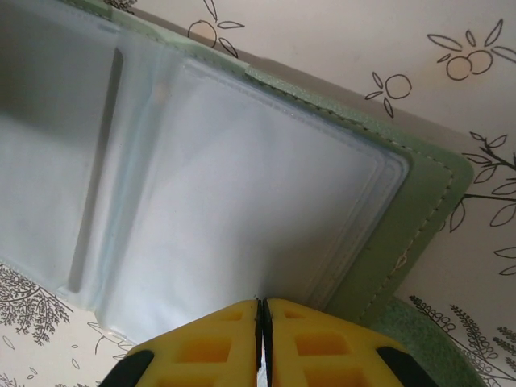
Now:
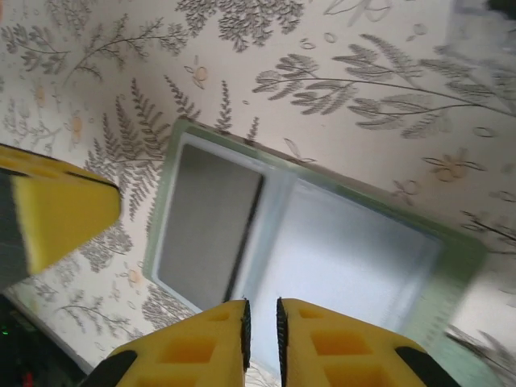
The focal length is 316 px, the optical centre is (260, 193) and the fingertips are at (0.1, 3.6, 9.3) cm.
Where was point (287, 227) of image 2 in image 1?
[166, 142]
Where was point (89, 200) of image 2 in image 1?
out of view
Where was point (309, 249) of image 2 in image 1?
[204, 177]
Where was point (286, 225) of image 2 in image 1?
[165, 138]
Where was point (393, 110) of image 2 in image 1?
out of view
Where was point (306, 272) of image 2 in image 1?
[199, 212]
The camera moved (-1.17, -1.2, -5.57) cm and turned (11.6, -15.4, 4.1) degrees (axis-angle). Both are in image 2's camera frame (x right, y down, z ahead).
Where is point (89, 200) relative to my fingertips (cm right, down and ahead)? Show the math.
Match in image 1: out of view, so can't triangulate
Depth by eye ~ 12.2 cm
Right of the camera = (x - centre x) * depth / focal length = (89 - 260) * 12.2 / 316 = -6.6 cm
Down from the camera = (y - centre y) * depth / focal length = (200 - 193) * 12.2 / 316 = 0.3 cm
Offset = (right, down, depth) - fingertips = (-6.6, 0.3, 12.2) - (0.1, 3.6, 9.3) = (-6.7, -3.3, 2.9) cm
Would closing now pinch that exact spot? no
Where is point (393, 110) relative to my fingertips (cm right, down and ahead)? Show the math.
Match in image 1: out of view, so can't triangulate
Depth by eye ~ 12.4 cm
Right of the camera = (x - centre x) * depth / focal length = (393 - 260) * 12.4 / 316 = 5.2 cm
Down from the camera = (y - centre y) * depth / focal length = (110 - 193) * 12.4 / 316 = -3.3 cm
Offset = (right, down, depth) - fingertips = (5.2, -3.3, 12.4) - (0.1, 3.6, 9.3) = (5.1, -6.9, 3.1) cm
Would closing now pinch that exact spot? no
